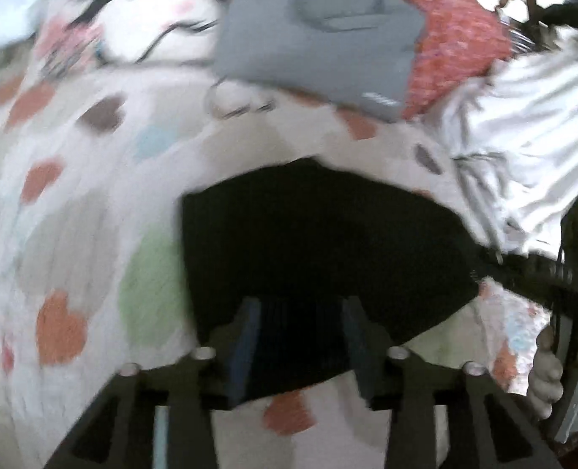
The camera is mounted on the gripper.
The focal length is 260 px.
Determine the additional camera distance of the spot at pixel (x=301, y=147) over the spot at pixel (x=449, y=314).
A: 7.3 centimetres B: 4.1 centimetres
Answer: A
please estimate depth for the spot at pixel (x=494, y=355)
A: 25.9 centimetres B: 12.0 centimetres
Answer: A
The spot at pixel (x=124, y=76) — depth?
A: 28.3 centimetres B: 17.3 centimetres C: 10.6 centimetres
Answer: A
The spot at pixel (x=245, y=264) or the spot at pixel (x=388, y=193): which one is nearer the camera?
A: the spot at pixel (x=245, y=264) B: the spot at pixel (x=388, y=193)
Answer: A
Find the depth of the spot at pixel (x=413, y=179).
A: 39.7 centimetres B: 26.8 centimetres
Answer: A
